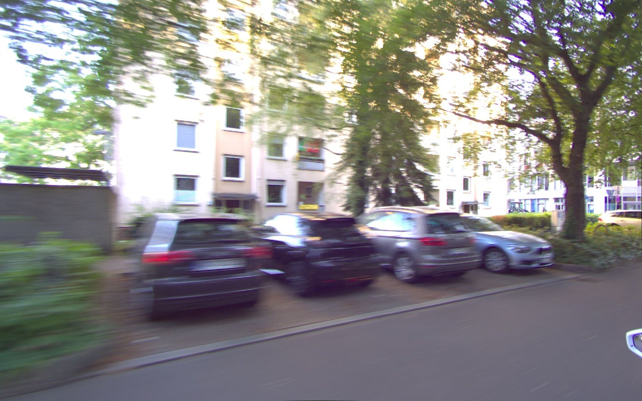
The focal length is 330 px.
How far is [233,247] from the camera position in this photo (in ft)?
15.0

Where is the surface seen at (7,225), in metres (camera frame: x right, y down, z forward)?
(-7.48, 0.51, 7.78)

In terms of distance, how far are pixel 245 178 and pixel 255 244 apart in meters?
15.4

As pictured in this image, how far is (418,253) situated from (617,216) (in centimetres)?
1877

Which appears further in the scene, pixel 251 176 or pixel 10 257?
pixel 251 176

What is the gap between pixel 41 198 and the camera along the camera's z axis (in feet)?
26.6

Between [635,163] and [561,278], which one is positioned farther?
[635,163]

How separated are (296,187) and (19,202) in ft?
51.0

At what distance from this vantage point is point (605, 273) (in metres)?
7.96

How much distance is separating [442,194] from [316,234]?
24679 mm

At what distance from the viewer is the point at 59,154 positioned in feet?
84.0

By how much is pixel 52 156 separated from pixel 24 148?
2414mm

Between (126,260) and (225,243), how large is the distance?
4.88m

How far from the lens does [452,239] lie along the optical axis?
269 inches

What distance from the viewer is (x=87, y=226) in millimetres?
8587

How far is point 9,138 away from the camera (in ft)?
87.6

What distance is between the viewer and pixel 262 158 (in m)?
19.9

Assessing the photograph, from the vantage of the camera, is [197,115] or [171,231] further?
[197,115]

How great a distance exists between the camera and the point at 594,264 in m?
8.75

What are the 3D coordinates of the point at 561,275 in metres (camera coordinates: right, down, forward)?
(5.65, 1.65, 7.81)

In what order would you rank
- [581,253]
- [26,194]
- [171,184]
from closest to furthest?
[26,194]
[581,253]
[171,184]

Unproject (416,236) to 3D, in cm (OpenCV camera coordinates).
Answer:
(192, 65, 675)

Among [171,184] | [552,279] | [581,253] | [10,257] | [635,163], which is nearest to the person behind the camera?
[10,257]
